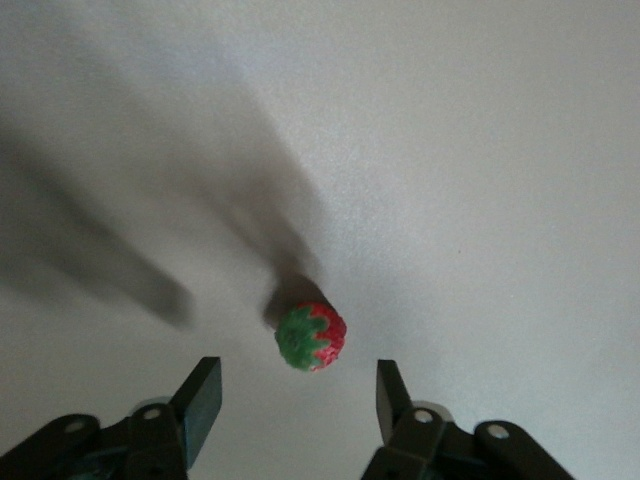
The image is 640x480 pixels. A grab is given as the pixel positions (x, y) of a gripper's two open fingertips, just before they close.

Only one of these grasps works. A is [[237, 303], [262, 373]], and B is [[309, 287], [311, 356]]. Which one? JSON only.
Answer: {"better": "B", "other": "misses"}

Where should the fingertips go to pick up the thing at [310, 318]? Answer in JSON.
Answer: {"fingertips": [[290, 267], [307, 375]]}

